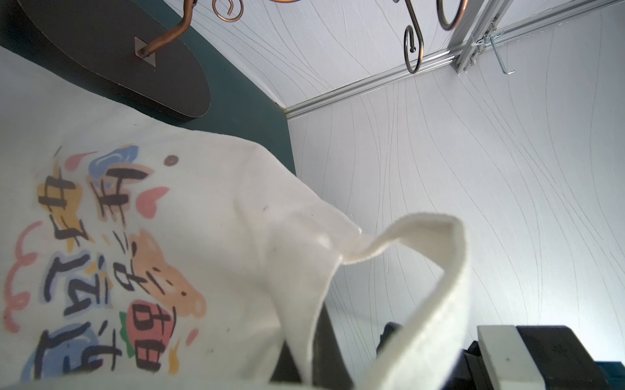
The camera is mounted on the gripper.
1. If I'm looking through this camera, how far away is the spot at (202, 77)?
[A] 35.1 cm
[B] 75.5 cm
A
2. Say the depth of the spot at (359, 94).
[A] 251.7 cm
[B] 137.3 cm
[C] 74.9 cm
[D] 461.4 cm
C
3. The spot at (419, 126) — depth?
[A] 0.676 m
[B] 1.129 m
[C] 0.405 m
A
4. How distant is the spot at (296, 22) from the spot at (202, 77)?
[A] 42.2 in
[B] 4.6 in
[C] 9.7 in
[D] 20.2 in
C
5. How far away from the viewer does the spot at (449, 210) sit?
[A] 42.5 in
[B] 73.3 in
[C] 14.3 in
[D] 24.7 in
D
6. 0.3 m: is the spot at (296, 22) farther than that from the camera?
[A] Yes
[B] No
A
